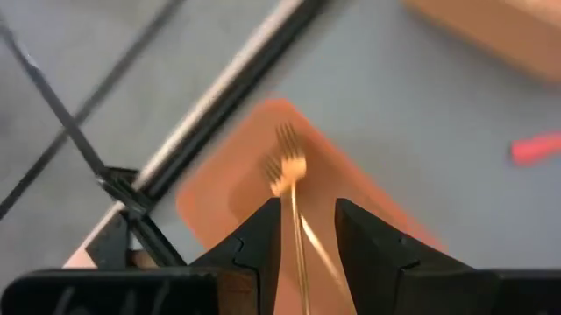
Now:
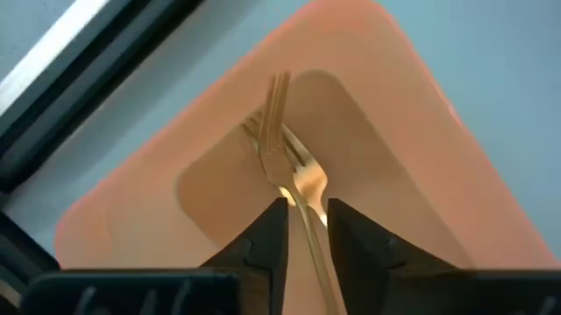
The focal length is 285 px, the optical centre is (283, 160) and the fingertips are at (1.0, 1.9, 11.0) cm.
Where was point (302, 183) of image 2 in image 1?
[293, 174]
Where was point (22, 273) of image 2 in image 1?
[154, 244]
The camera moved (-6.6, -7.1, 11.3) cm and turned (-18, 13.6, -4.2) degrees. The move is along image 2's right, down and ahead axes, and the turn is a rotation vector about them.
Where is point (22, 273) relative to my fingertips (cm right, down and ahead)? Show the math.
Same point in image 1: (154, 244)
Lens distortion: small
With the camera's turn undone = (154, 244) rotated by (18, -13.6, 4.2) degrees = (65, 144)
Parallax in y = 144 - 273 = -129 px
Pixels from centre = 144 - 160 = -16 px
Depth = (focal length * move down - pixels from centre * move ahead) / parallax = (285 * (-7.1) - (-16) * 11.3) / (-129) = (-2023.5 - (-180.8)) / (-129) = -1842.7 / (-129) = 14.3 cm
Right of the camera ≈ -13.3 cm
Down from the camera ≈ 5.8 cm
From the fingertips = (right, down, depth) - fingertips = (-13.3, 5.8, 14.3) - (1.0, 1.9, 11.0) = (-14.3, 3.9, 3.3) cm
Between the fingers? no
